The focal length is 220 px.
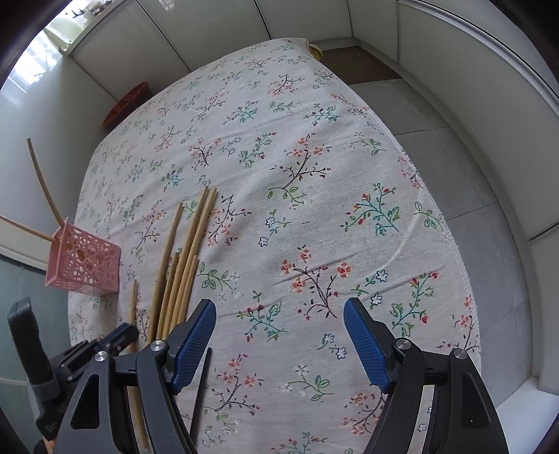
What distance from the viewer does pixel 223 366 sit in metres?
0.160

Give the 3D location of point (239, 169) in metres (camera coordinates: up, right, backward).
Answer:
(0.082, -0.044, -0.217)

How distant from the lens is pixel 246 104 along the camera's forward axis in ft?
0.819

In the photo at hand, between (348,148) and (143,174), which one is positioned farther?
(143,174)

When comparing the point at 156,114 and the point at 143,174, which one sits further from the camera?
the point at 156,114

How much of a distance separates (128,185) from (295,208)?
291mm

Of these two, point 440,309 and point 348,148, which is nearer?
point 440,309

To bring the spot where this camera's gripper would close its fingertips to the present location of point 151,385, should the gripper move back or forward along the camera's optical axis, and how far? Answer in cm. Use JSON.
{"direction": "back", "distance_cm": 7.9}

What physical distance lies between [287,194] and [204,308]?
0.127 metres

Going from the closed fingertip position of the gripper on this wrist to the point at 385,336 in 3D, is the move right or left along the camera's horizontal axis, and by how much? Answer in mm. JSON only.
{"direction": "right", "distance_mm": 44}

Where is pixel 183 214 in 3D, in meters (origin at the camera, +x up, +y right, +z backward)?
(0.035, -0.109, -0.223)

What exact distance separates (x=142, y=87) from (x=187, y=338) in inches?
37.67

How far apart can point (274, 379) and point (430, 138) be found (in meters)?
0.722

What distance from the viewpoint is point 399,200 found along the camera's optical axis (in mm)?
157

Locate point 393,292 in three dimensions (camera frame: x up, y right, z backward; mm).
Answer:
(-34, 83, -141)

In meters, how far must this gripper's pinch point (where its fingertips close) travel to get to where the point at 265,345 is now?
0.052

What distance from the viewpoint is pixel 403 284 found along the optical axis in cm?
14.0

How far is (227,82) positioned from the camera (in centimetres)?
28.6

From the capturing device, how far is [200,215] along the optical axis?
0.702ft

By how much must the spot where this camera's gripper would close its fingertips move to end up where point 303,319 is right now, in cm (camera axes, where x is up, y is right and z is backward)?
(-1.9, 1.6, -2.5)

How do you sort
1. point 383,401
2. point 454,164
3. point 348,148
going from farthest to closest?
point 454,164, point 348,148, point 383,401

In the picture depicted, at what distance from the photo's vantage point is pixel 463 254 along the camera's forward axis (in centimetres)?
38.7

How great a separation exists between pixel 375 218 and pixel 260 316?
4.76 inches

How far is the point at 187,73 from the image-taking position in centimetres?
69.4

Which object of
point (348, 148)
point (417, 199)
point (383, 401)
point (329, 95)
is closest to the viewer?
point (383, 401)

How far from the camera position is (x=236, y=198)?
20.6cm

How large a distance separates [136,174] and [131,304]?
8.21 inches
